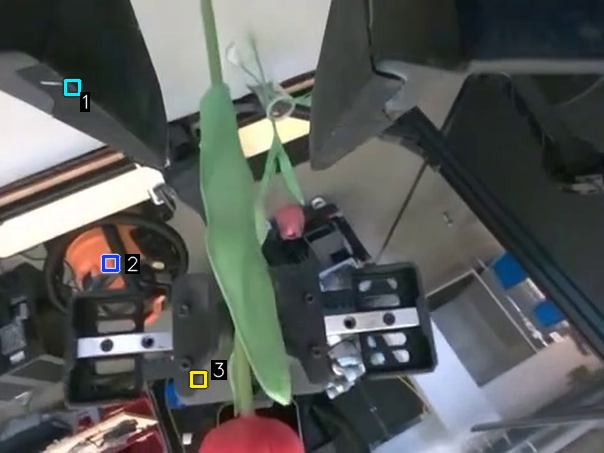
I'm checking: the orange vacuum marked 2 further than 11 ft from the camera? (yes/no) no
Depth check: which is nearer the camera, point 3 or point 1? point 1
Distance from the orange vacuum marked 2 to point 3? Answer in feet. 5.8
